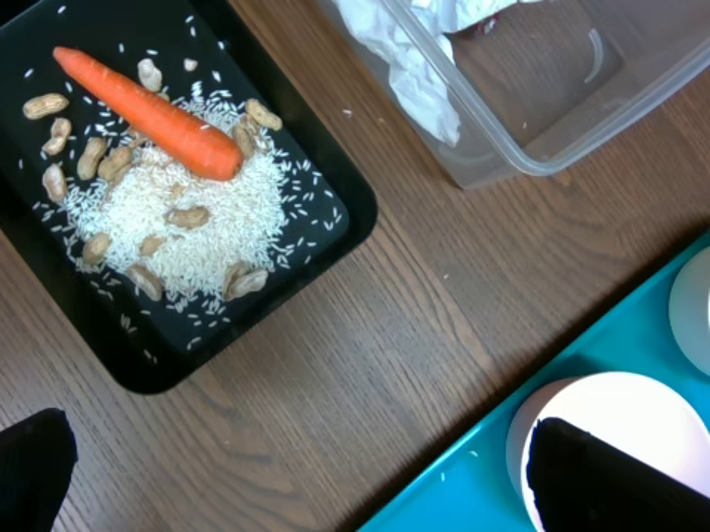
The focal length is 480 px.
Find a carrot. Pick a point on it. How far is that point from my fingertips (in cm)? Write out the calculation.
Where the fingertips would meet: at (298, 436), depth ≈ 9.5 cm
Carrot: at (198, 145), depth ≈ 28.7 cm
Forward = object depth - fingertip depth = 28.7 - 9.5 = 19.2 cm
Right of the fingertips ≈ -6.1 cm
Down from the fingertips ≈ -10.6 cm
Total distance = sqrt(forward^2 + right^2 + down^2) = sqrt(19.2^2 + (-6.1)^2 + (-10.6)^2) = 22.8 cm
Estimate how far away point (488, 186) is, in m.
0.33
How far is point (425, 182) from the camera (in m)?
0.33
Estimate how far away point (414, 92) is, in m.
0.32
